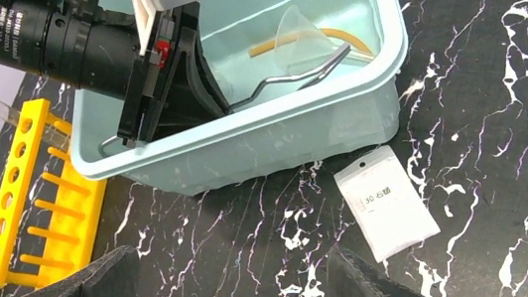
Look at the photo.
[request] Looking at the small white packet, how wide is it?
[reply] about 2.2in
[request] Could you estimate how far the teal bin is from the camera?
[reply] about 13.2in
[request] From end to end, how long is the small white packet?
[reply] about 3.7in
